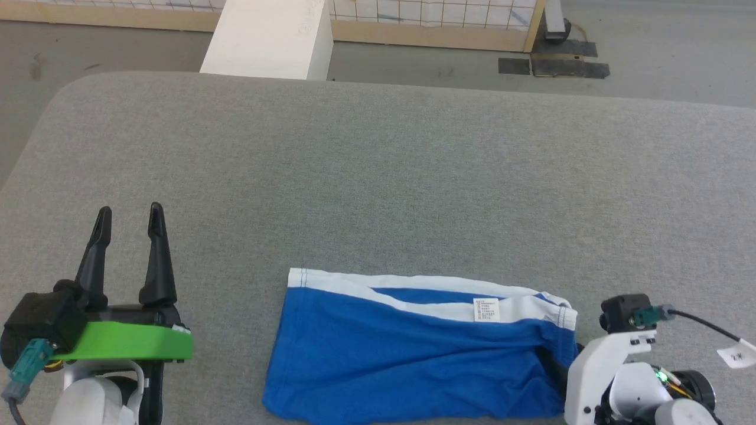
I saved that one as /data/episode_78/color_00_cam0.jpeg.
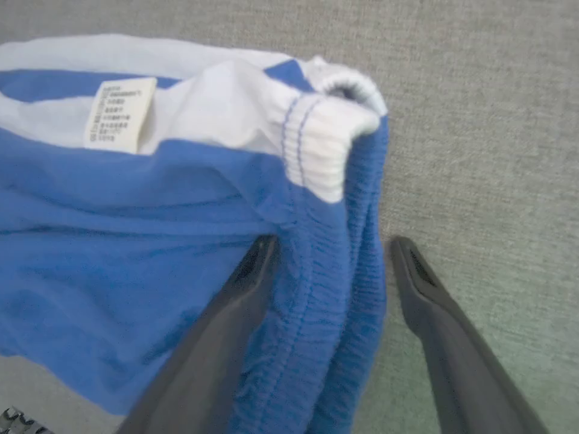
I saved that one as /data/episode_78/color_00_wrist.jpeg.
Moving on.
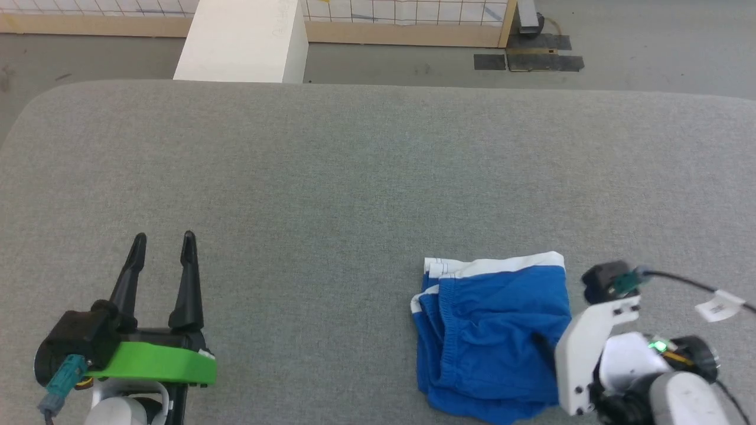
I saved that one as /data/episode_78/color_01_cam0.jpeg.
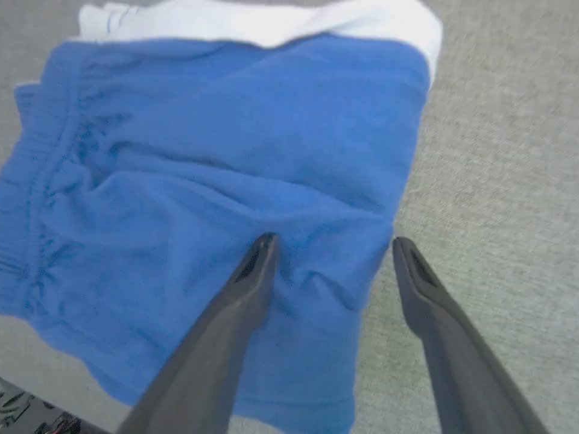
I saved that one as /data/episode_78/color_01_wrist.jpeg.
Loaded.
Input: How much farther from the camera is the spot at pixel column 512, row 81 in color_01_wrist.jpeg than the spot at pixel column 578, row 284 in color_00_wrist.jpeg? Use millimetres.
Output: 35
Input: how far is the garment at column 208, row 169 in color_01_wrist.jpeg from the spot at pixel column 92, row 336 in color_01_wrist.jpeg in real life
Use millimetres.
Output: 87
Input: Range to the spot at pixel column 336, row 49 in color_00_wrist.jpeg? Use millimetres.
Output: 104
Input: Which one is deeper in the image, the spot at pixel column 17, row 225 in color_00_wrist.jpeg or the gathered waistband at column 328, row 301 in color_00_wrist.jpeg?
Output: spot at pixel column 17, row 225 in color_00_wrist.jpeg
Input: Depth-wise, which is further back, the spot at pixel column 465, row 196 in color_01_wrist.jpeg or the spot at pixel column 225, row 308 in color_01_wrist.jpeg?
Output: spot at pixel column 465, row 196 in color_01_wrist.jpeg
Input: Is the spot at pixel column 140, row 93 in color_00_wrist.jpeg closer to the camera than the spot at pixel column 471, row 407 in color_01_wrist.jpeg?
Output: Nope.
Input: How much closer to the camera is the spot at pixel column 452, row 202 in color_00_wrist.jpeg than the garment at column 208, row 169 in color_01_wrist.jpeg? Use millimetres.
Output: 36
